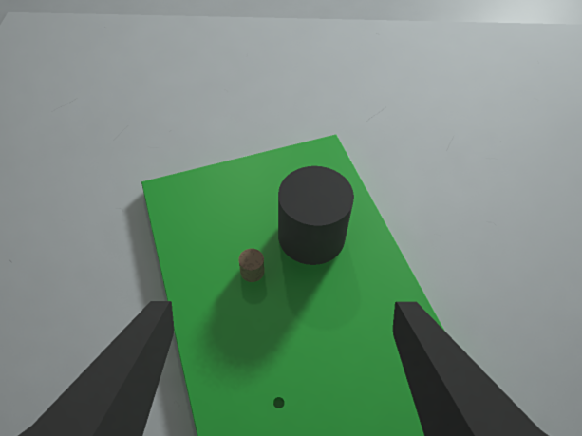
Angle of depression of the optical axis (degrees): 55
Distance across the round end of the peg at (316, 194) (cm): 3.5
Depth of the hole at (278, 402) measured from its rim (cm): 0.4
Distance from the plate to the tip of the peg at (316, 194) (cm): 3.5
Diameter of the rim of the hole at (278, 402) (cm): 0.5
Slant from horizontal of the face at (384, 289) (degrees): 0
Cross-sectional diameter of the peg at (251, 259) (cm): 1.2
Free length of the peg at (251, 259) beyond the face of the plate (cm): 1.2
